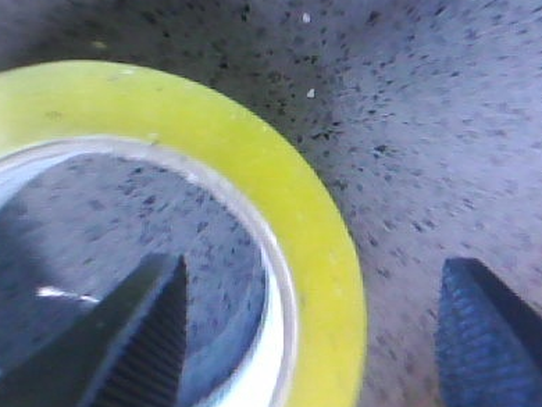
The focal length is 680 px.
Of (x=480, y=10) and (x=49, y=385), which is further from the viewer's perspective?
(x=480, y=10)

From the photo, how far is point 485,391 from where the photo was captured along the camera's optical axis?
94mm

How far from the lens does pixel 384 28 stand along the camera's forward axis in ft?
0.618

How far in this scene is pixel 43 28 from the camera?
179 millimetres

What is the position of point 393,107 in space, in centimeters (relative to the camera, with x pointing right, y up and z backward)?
(3.5, 2.7, -19.3)

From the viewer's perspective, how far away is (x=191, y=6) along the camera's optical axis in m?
0.182

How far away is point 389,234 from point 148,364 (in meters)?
0.115

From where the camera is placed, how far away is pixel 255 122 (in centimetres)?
14.6

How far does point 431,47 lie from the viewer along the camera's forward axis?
190mm

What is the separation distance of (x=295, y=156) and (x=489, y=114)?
0.252ft

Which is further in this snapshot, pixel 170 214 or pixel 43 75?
pixel 170 214

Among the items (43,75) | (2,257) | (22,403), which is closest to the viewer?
(22,403)

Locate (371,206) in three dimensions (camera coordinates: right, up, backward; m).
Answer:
(0.029, -0.001, -0.197)

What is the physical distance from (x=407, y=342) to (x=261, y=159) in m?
0.088

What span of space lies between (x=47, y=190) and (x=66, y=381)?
117 mm

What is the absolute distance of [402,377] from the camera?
20.7cm

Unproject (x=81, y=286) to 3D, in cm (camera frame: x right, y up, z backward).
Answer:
(-5.1, -2.2, -19.2)

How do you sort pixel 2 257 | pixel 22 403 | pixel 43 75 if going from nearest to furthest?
pixel 22 403
pixel 43 75
pixel 2 257

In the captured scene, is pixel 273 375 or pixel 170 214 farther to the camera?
pixel 170 214

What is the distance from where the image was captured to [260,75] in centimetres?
18.8

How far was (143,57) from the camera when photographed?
0.182 meters

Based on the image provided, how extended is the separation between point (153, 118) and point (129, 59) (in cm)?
4.5
